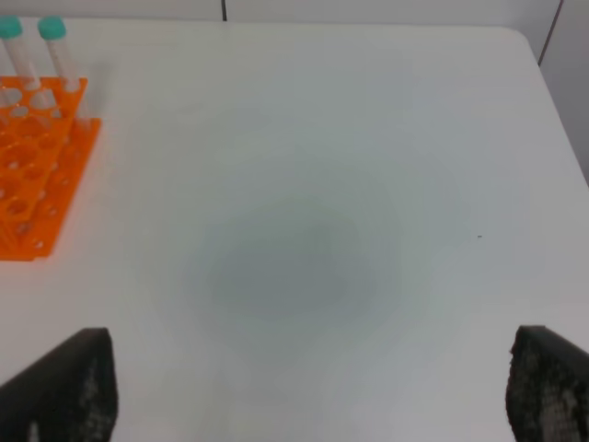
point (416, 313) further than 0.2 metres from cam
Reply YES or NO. YES.
